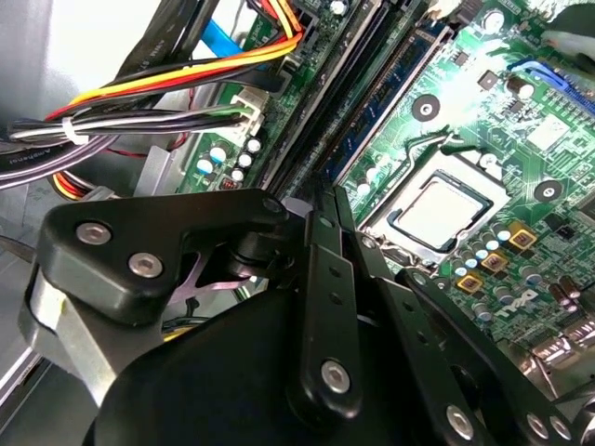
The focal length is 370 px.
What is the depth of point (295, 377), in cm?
6.5
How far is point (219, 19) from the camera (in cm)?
15.7
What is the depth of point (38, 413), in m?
0.20
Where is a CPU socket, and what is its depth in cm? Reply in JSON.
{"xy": [442, 202], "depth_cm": 17.8}
